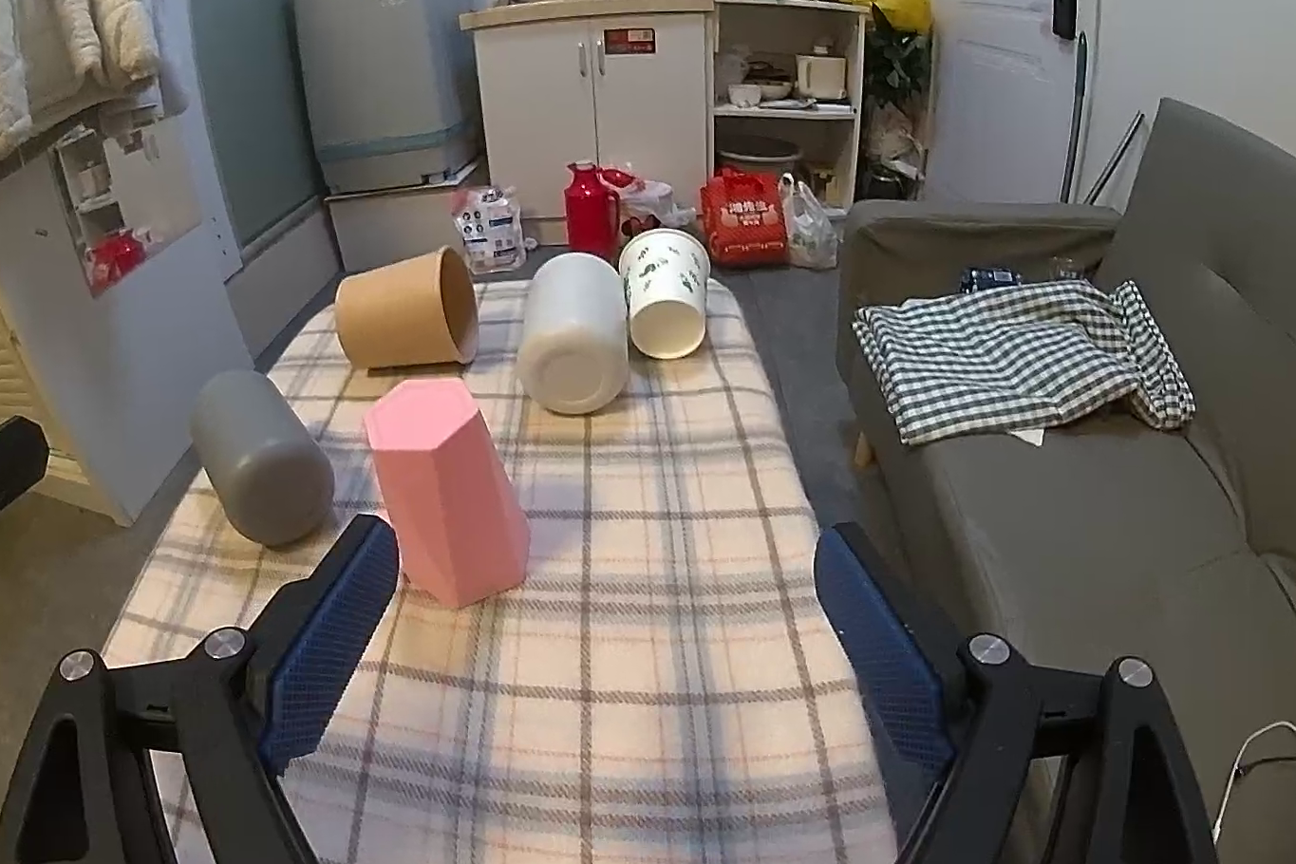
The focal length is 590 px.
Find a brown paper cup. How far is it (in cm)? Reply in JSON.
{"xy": [410, 311], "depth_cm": 38.9}
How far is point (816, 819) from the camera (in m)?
0.16
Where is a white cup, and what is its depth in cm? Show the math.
Position in the image: (664, 269)
Edge pixels: (627, 294), (706, 294)
Size in the image = 706 - 627 = 79 px
Real size ≈ 5.7 cm
Depth = focal length · real size / size in the image = 590 · 5.7 / 79 = 42.6 cm
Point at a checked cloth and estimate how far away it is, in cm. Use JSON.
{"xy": [1033, 354], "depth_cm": 65.9}
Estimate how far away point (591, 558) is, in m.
0.28
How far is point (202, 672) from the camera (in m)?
0.06
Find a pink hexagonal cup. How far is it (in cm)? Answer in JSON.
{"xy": [458, 521], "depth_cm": 23.8}
